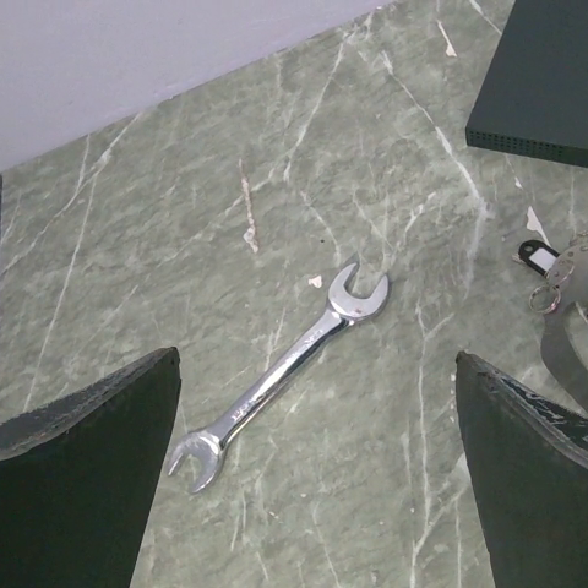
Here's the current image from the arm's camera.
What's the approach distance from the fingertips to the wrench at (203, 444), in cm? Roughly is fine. 9 centimetres more.
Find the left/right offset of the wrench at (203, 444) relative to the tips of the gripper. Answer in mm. Roughly 99 millimetres to the left.
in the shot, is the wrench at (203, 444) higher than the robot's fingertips No.
